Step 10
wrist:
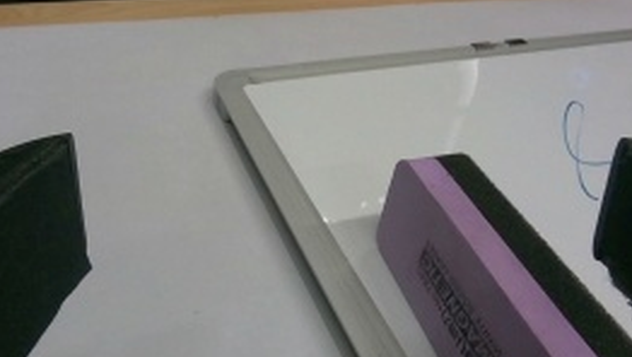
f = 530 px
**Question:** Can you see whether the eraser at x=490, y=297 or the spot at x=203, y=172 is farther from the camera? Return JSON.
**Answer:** {"answer": "spot at x=203, y=172"}

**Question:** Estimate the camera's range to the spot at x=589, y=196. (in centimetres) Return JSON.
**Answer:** {"answer_cm": 28.4}

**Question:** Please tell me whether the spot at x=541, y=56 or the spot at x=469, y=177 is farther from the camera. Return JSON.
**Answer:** {"answer": "spot at x=541, y=56"}

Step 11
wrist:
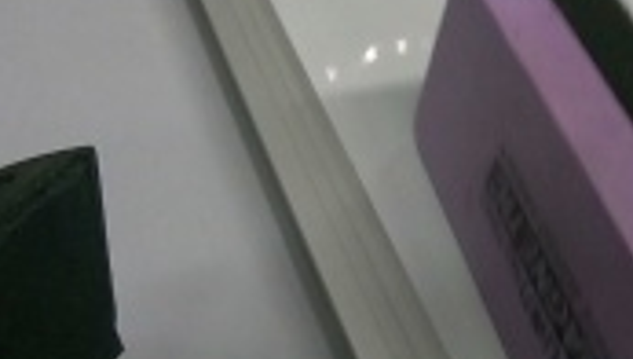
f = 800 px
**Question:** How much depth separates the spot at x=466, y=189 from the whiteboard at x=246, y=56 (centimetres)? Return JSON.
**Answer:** {"answer_cm": 3.2}

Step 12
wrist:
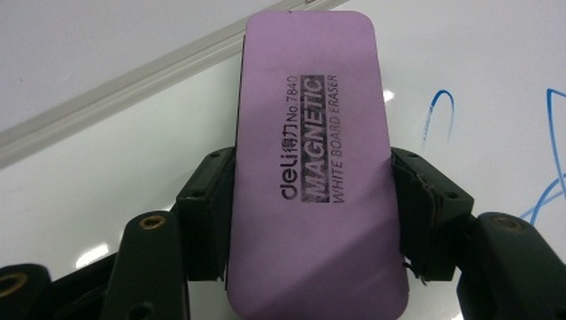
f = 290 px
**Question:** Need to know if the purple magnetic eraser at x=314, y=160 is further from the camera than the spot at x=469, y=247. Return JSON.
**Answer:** {"answer": true}

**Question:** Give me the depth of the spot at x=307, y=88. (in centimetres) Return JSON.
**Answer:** {"answer_cm": 9.3}

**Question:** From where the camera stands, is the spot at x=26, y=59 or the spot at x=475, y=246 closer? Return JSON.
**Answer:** {"answer": "spot at x=475, y=246"}

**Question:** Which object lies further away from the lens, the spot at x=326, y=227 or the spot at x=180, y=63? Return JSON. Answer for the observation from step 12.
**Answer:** {"answer": "spot at x=180, y=63"}

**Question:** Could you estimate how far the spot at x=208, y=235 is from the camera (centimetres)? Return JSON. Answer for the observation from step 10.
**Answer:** {"answer_cm": 23.5}

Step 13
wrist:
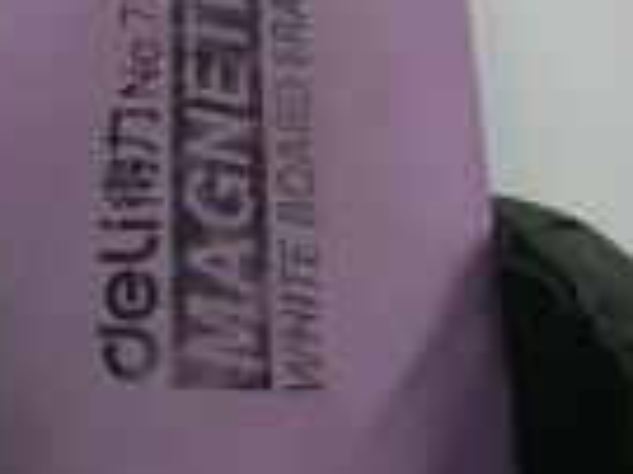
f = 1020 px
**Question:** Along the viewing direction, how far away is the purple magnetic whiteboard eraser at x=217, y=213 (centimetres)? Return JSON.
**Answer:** {"answer_cm": 8.6}

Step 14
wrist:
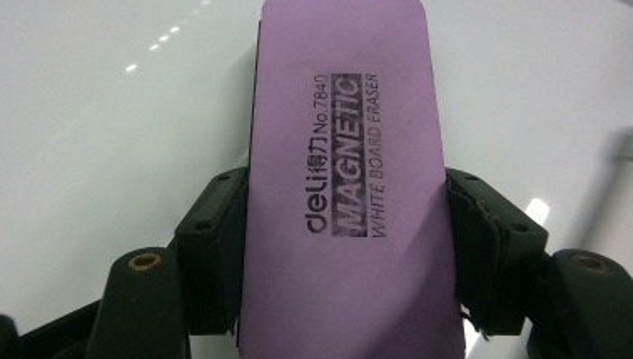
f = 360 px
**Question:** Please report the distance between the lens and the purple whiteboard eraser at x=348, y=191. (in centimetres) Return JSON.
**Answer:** {"answer_cm": 8.5}

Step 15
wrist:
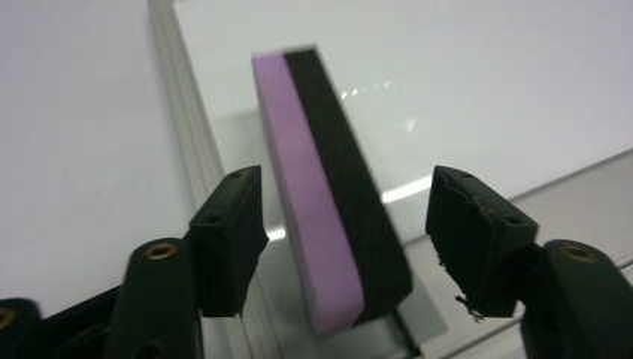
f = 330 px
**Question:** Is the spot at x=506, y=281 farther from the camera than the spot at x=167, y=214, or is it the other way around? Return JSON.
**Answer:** {"answer": "spot at x=167, y=214"}

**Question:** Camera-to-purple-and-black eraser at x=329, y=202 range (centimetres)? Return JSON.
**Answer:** {"answer_cm": 11.1}

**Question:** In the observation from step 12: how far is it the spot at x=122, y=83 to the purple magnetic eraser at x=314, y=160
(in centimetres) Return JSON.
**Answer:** {"answer_cm": 11.1}

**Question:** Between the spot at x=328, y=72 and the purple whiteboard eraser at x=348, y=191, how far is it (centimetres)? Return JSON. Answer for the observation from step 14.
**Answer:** {"answer_cm": 3.3}

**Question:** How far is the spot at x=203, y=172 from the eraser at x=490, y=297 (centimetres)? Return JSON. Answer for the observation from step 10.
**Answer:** {"answer_cm": 15.3}

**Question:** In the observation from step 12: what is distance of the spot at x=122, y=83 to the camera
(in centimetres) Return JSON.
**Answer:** {"answer_cm": 14.1}

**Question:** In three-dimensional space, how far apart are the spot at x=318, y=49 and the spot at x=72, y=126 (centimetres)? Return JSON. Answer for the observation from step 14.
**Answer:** {"answer_cm": 9.7}

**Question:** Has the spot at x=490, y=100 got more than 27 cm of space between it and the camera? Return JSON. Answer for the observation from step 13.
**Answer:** {"answer": false}

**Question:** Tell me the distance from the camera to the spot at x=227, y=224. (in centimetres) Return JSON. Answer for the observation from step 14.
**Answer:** {"answer_cm": 7.3}

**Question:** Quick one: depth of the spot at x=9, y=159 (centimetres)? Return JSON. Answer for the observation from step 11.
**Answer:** {"answer_cm": 17.9}

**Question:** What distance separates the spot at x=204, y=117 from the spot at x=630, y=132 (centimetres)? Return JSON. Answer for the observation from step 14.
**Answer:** {"answer_cm": 15.5}

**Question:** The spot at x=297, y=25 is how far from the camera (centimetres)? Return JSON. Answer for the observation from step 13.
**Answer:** {"answer_cm": 9.3}

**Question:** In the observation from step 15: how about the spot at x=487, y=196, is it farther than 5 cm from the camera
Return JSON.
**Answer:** {"answer": true}

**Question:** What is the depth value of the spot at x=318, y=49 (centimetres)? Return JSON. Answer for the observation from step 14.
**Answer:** {"answer_cm": 9.8}

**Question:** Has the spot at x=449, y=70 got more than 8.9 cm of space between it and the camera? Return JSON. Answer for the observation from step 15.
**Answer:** {"answer": true}

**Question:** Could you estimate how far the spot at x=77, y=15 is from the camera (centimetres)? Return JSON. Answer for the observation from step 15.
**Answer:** {"answer_cm": 25.2}

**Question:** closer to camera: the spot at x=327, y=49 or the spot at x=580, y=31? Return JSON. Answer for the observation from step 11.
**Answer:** {"answer": "spot at x=580, y=31"}

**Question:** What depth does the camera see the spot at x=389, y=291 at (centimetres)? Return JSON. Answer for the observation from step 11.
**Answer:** {"answer_cm": 15.8}

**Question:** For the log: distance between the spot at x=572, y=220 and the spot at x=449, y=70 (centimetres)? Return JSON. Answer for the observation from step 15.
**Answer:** {"answer_cm": 11.4}

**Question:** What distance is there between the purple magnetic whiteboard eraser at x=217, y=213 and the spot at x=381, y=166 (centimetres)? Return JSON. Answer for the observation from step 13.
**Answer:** {"answer_cm": 1.5}

